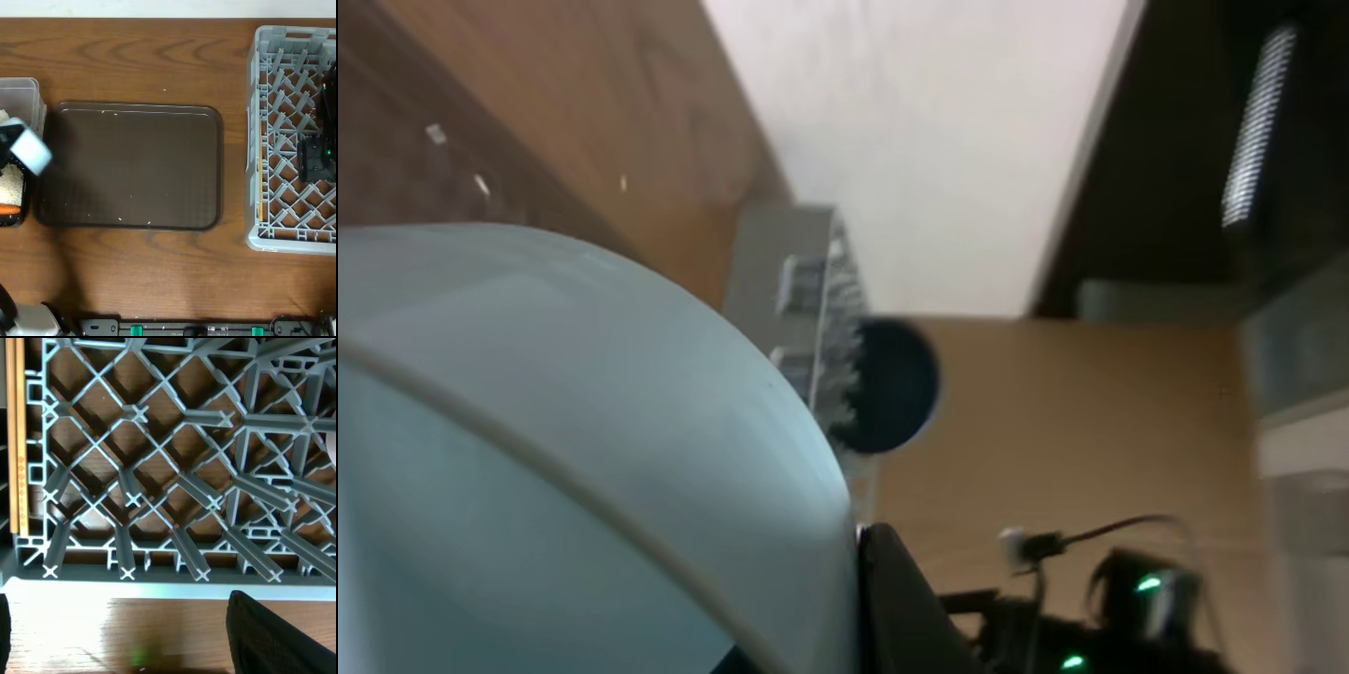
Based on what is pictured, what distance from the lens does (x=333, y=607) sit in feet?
1.23

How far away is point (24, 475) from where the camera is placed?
24.2cm

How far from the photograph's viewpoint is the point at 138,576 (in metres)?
0.29

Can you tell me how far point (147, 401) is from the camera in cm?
26.5

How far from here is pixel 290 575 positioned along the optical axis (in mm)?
330

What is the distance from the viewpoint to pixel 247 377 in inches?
10.70

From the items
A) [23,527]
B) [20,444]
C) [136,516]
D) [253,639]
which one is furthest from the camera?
[136,516]

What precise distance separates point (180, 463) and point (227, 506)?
0.202ft

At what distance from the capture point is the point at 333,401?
0.29 meters

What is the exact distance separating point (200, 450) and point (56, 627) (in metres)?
0.23

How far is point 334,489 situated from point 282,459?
4.8cm

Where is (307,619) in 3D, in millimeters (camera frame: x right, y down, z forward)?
(153, 126, 372)

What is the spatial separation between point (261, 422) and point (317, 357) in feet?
0.24

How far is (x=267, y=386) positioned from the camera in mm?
280

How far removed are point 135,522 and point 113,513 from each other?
0.95 inches

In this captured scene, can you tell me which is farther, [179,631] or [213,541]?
[179,631]

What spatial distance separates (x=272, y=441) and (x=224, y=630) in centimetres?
20.9

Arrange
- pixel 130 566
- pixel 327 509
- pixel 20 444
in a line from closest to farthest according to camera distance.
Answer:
pixel 130 566, pixel 20 444, pixel 327 509

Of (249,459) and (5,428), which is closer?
(5,428)

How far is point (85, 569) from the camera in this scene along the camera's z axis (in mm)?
292

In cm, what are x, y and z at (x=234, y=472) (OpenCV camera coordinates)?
(5.8, -3.0, 28.8)

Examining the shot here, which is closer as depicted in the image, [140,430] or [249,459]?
[140,430]

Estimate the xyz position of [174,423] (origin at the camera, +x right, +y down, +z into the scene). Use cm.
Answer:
(0.5, -7.2, 27.7)
